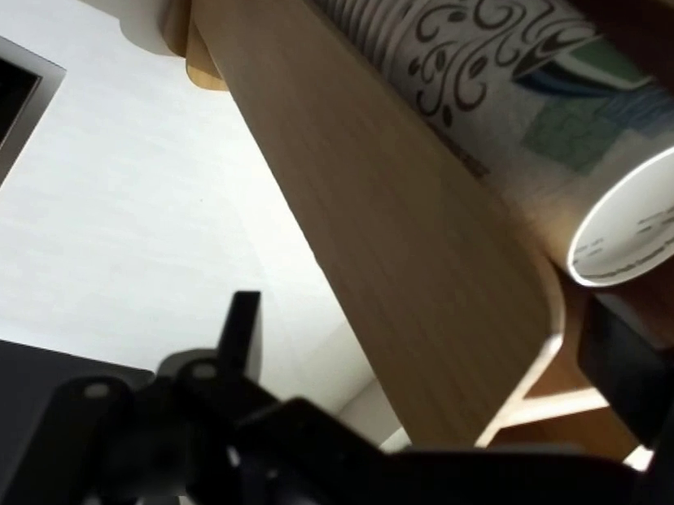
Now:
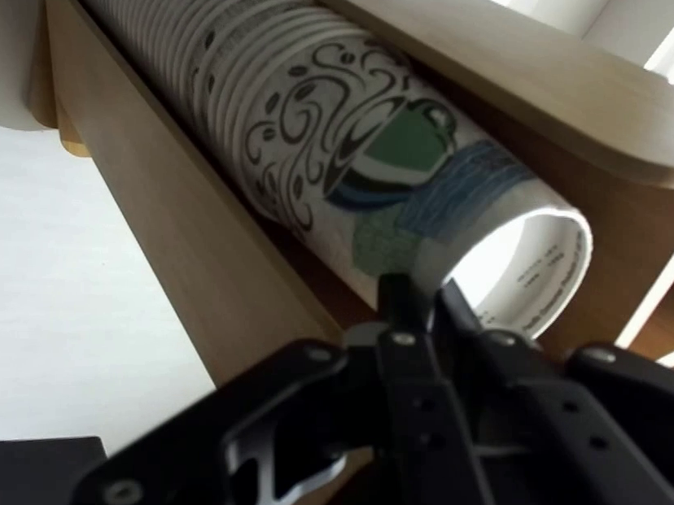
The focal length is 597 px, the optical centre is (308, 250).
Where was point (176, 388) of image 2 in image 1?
hidden
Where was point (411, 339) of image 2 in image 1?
on the gripper
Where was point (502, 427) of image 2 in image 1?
on the gripper
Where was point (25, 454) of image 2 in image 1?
[87, 371]
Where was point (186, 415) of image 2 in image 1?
on the gripper
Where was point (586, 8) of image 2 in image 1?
out of view
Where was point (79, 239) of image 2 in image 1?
[185, 170]
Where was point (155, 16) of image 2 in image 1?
out of view
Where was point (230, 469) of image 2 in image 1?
on the gripper
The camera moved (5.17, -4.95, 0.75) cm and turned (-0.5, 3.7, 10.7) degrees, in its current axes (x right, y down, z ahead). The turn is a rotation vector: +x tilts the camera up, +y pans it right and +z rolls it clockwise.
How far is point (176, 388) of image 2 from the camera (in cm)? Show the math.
In image 1: hidden, so can't triangulate
Estimated depth ≈ 84.0 cm
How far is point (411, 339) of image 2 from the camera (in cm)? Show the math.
In image 1: it moves with the camera, so can't triangulate
Estimated depth ≈ 12.7 cm
